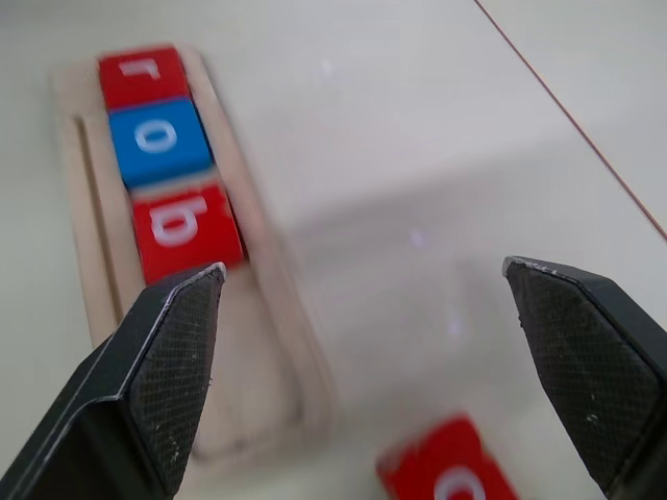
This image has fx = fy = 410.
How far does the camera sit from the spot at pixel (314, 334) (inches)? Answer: 5.0 in
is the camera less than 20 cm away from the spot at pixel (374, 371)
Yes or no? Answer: yes
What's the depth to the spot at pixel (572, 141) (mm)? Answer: 174 mm
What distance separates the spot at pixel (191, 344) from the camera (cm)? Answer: 7.7 cm
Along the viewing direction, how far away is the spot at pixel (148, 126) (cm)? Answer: 15.1 cm
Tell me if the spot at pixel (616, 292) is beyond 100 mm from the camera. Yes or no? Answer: no
